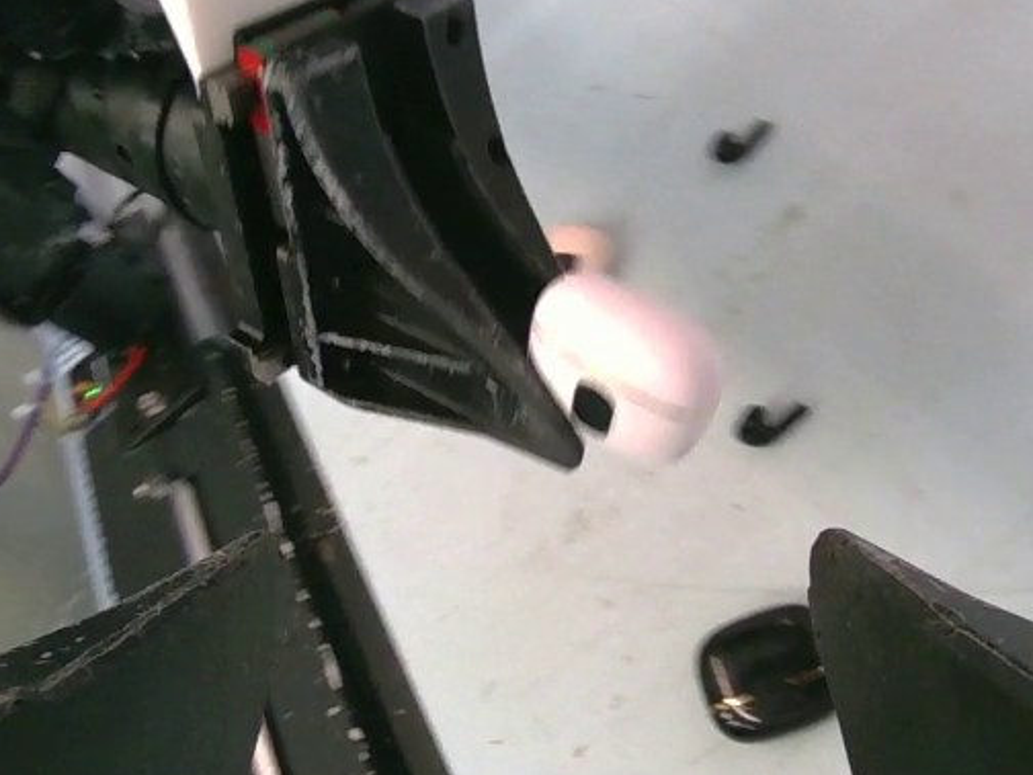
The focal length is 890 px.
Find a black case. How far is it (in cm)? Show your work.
Location: (759, 669)
Opposite edges: (746, 615), (777, 736)
Apparent span = √((777 - 746)² + (736 - 615)²) = 125 px
Actual span ≈ 4.4 cm
Depth = focal length × actual span / apparent span = 890 × 4.4 / 125 = 31.3 cm
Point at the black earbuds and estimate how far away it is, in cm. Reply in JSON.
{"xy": [773, 423], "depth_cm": 37.1}
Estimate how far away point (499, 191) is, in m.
0.24
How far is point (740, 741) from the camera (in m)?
0.32
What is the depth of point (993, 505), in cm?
32.2
